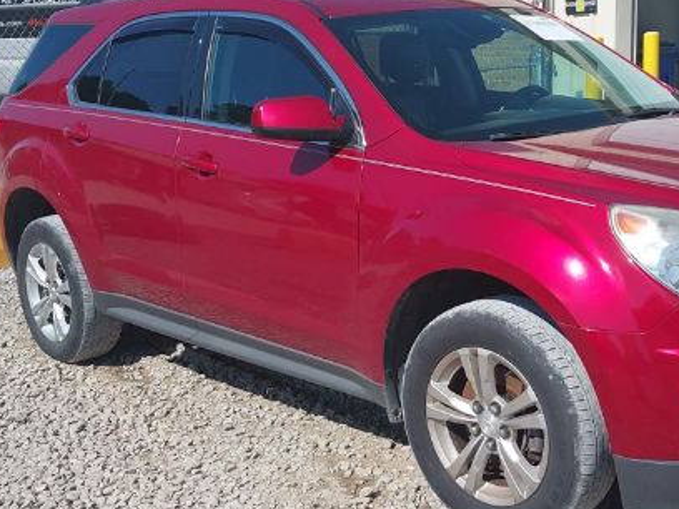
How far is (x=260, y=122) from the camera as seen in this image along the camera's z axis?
372cm

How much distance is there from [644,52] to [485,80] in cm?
849

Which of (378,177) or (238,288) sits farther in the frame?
(238,288)

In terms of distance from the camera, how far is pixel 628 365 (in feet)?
9.71

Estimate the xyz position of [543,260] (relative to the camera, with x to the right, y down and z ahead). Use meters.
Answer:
(0.61, 0.02, 3.13)

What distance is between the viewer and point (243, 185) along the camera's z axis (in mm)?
4184

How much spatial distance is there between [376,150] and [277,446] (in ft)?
4.70

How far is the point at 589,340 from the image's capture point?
3025mm

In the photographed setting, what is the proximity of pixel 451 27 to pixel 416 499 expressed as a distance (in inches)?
74.4

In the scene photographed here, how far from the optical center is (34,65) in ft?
18.7

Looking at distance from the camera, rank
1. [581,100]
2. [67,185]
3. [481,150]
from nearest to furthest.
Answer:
[481,150], [581,100], [67,185]

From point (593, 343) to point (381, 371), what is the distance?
964 mm

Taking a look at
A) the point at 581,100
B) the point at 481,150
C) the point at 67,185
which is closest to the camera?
the point at 481,150

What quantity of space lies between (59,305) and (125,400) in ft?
2.48

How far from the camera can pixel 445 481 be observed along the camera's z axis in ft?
11.8

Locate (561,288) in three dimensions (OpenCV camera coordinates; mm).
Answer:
(650, 101, 3071)

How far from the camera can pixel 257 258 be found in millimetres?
4181

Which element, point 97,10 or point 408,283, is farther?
point 97,10

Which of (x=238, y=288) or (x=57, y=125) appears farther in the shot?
(x=57, y=125)

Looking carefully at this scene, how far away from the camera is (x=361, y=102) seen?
3.86 meters

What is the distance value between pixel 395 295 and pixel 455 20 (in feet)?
4.52

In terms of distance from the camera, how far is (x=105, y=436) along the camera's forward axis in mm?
4734

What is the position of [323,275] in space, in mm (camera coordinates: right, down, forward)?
(-54, 75, 3896)
